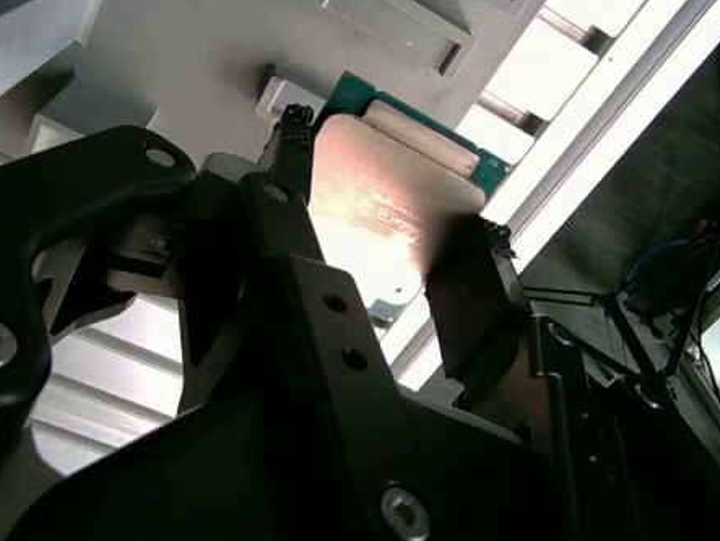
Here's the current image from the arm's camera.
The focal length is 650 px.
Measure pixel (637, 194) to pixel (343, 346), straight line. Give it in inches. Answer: 50.5 in
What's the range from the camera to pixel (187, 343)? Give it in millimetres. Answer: 103 mm
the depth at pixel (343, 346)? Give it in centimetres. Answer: 8.0 cm
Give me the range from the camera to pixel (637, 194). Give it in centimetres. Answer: 123.8 cm
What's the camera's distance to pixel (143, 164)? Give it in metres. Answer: 0.100 m
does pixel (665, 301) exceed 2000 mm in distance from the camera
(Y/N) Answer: N
